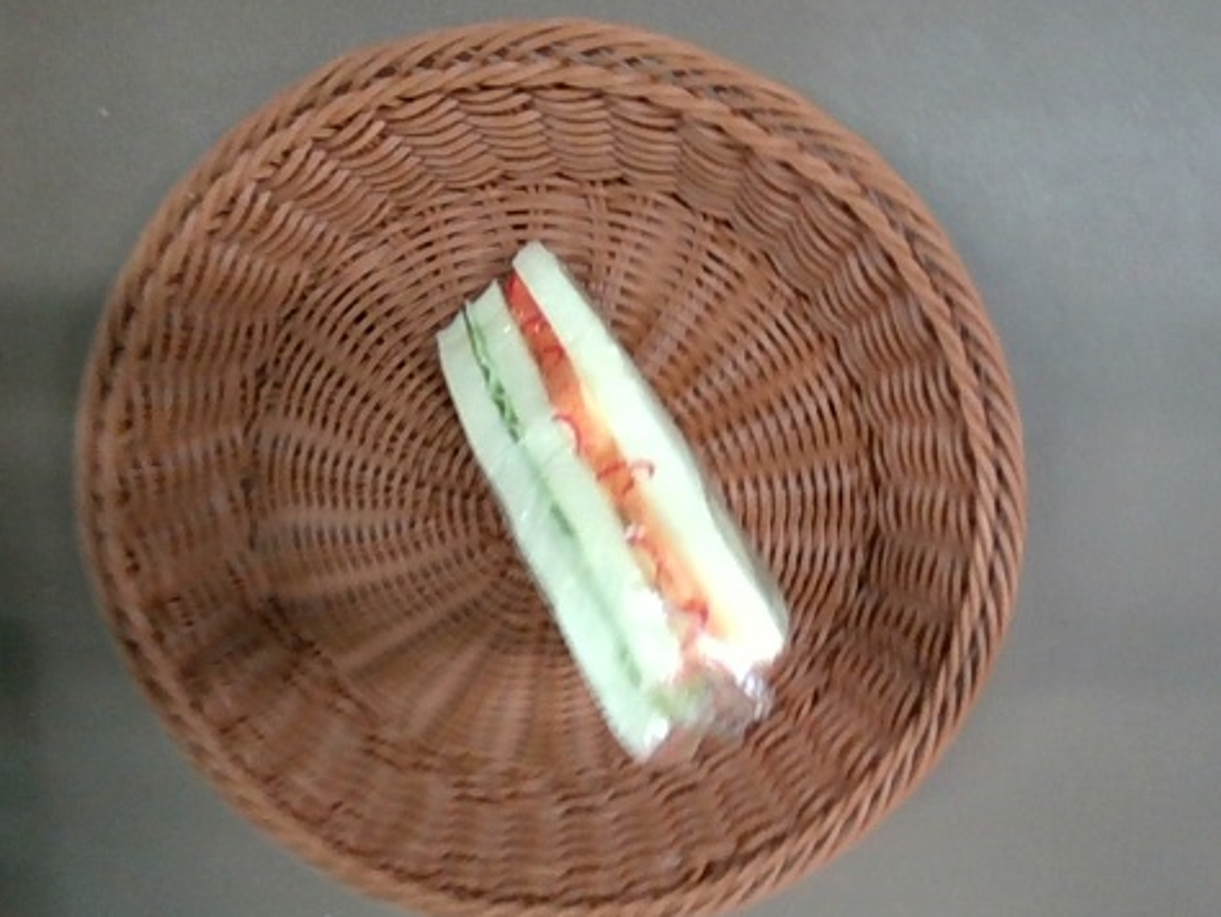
Measure the width of the basket from the image. Answer: 286 mm
Which is nearest the camera out of the basket and the sandwich? Answer: The sandwich
